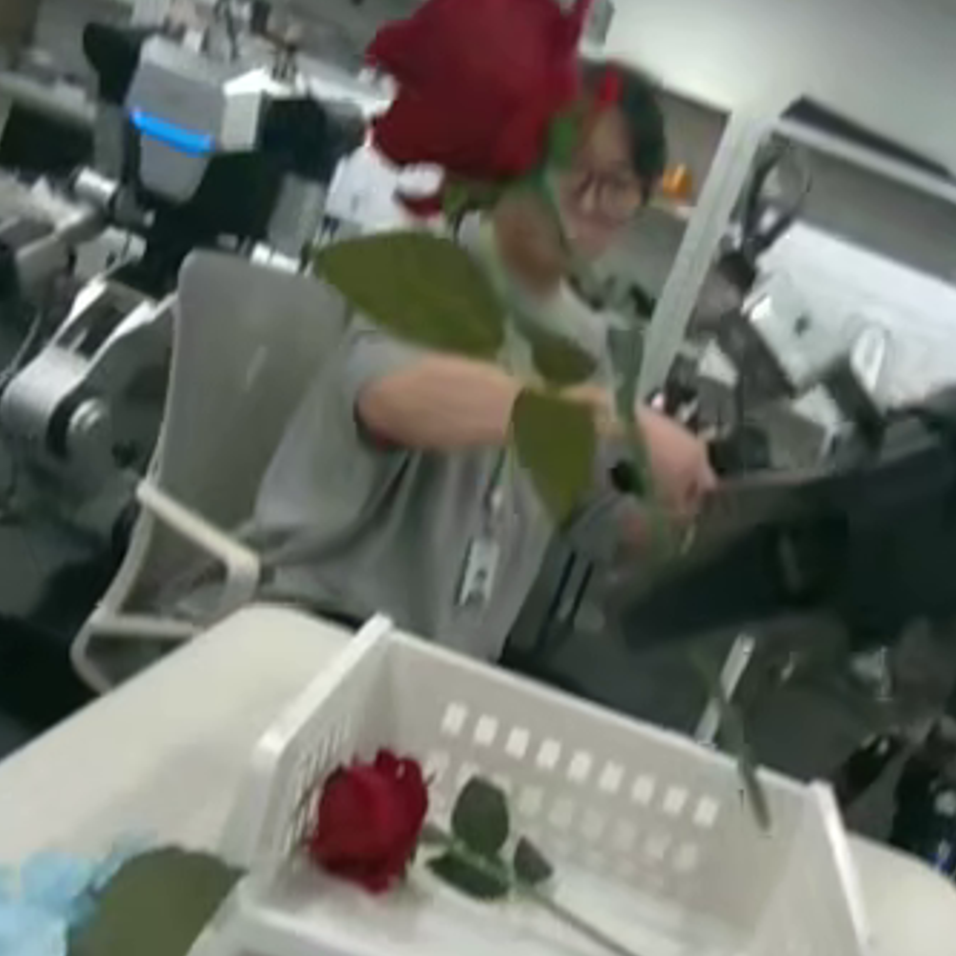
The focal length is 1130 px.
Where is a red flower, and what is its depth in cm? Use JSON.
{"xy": [374, 825], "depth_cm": 68.1}
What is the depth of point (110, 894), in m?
0.521
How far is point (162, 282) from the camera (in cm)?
220.9
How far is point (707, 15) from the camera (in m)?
5.084
